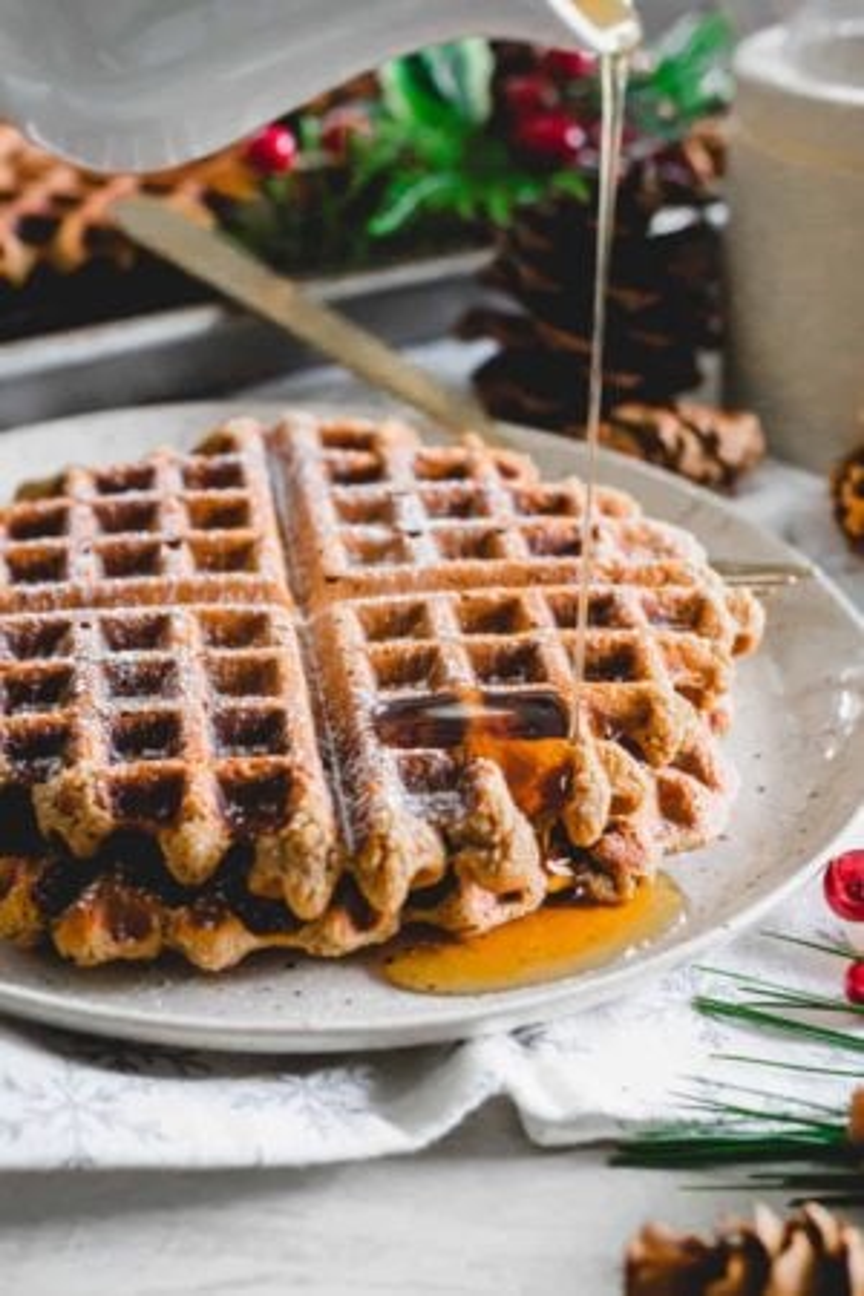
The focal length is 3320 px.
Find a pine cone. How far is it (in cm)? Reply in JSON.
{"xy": [635, 298], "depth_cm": 83.0}
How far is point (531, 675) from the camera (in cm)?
66.8
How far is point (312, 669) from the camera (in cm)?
68.4
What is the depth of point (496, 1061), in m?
0.605
